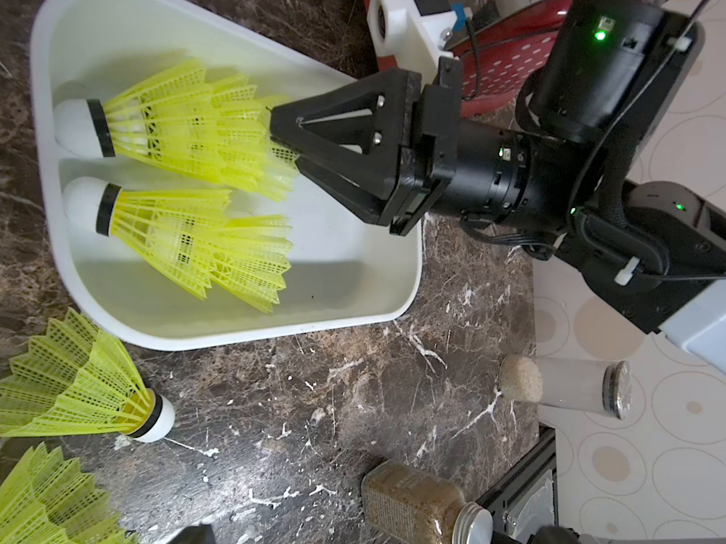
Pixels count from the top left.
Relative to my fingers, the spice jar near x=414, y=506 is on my right.
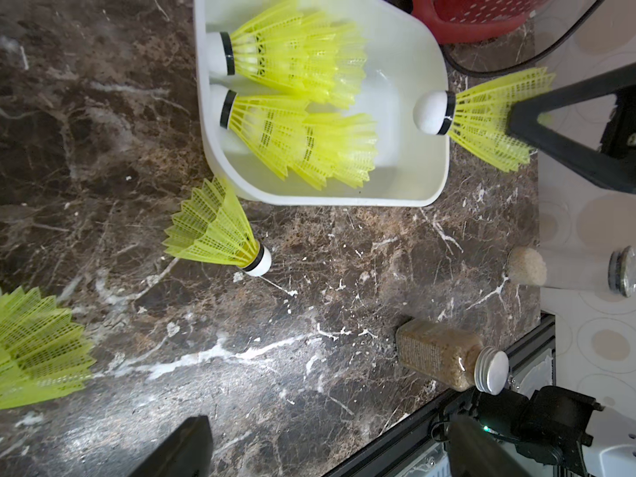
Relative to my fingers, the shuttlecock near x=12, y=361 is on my left.
